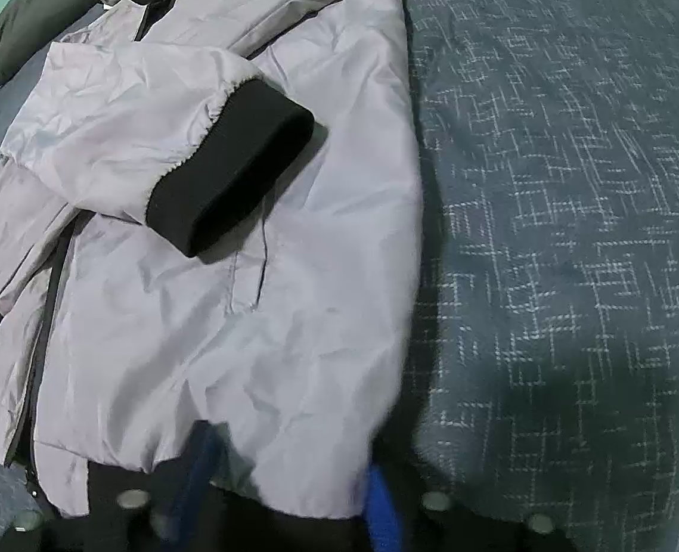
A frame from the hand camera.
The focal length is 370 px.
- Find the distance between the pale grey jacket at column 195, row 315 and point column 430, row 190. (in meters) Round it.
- Around 0.12 metres.
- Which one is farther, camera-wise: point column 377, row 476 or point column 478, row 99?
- Point column 478, row 99.
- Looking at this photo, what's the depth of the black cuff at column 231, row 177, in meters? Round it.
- Around 0.16 metres.
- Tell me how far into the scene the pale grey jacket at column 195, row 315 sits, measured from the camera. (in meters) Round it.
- Around 0.15 metres.
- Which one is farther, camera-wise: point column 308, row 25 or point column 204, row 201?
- Point column 308, row 25.
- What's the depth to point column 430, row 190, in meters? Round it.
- Around 0.16 metres.
